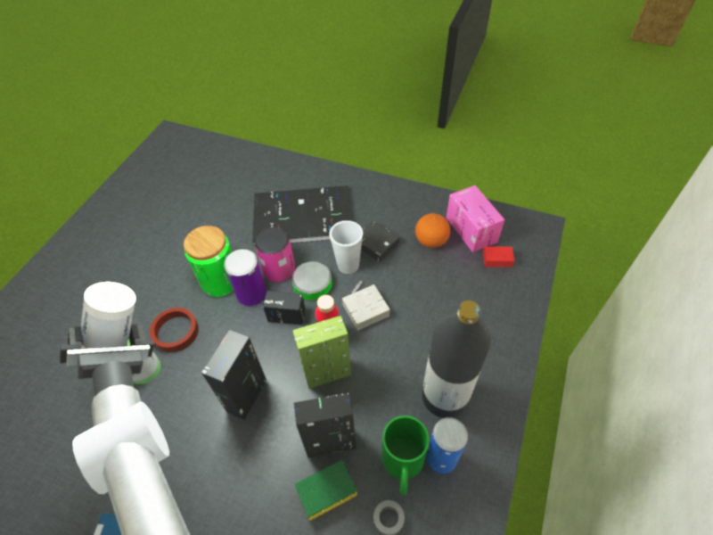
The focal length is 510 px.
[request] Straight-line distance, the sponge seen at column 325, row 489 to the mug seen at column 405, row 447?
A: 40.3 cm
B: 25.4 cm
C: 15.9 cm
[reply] C
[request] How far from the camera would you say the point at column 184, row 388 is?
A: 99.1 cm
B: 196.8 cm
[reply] A
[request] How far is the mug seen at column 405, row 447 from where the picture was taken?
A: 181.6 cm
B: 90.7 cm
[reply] B
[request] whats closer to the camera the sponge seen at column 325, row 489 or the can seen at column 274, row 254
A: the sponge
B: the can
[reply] A
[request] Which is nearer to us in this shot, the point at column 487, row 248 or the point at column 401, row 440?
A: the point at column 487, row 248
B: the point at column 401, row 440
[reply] B
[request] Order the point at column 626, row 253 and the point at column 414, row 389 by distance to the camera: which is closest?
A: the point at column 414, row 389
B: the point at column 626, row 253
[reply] A
